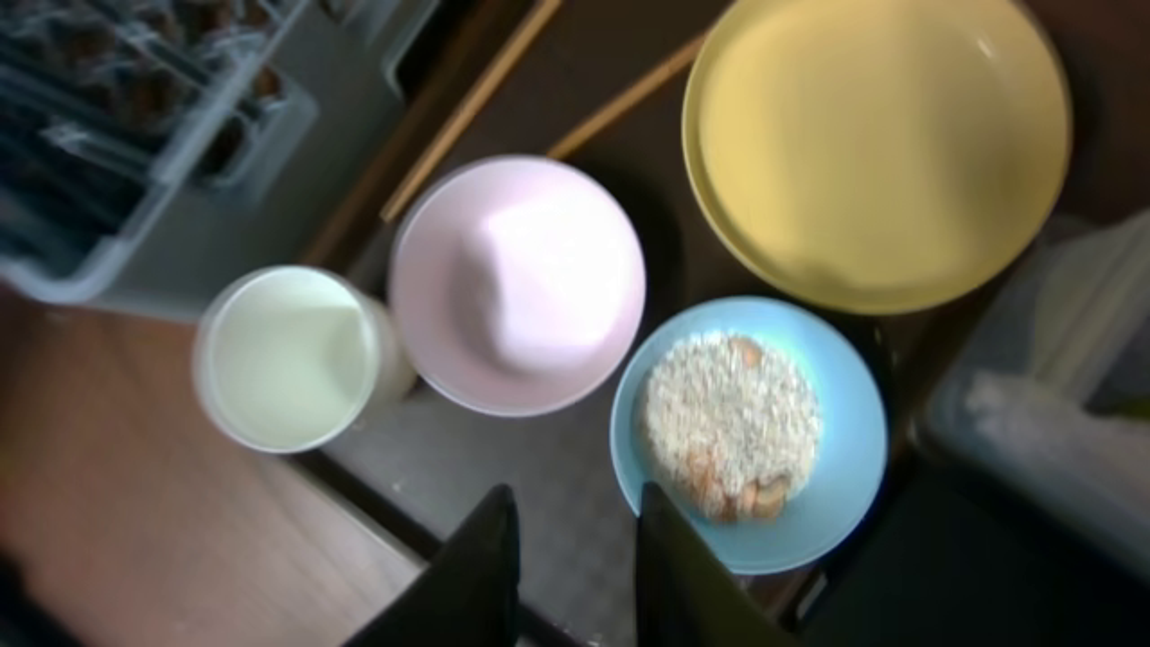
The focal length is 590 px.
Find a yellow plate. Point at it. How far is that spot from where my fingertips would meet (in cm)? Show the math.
Where the fingertips would meet: at (567, 534), depth ≈ 9.5 cm
Yellow plate: at (877, 146), depth ≈ 30.7 cm
Ahead = object depth − fingertip depth = 30.7 − 9.5 = 21.2 cm
Right of the fingertips ≈ 16.4 cm
Down from the fingertips ≈ -12.7 cm
Straight-line distance = √(ahead² + right² + down²) = √(21.2² + 16.4² + (-12.7)²) = 29.7 cm
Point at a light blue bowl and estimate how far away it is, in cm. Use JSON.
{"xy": [750, 434], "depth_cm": 29.2}
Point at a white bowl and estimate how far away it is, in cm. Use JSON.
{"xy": [518, 284], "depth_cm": 31.7}
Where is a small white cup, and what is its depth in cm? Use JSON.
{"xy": [288, 360], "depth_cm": 26.7}
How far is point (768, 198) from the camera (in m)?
0.309
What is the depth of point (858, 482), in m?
0.260
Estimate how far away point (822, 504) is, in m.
0.271
